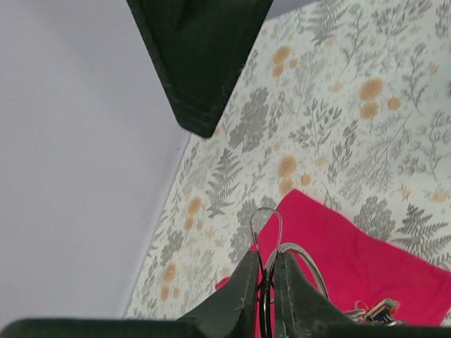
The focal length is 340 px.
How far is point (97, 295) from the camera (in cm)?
73.0
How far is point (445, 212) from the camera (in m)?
0.401
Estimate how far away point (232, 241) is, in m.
0.610
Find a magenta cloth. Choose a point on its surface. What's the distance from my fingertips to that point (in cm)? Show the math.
Where the fingertips would meet: at (265, 258), depth: about 14.9 cm
Magenta cloth: at (362, 268), depth: about 41.8 cm
Ahead = object depth - fingertip depth = 41.8 - 14.9 = 26.9 cm
Right of the fingertips: about 11.2 cm
Down from the fingertips: about 4.6 cm
Total distance = sqrt(ahead^2 + right^2 + down^2) = sqrt(26.9^2 + 11.2^2 + 4.6^2) = 29.5 cm
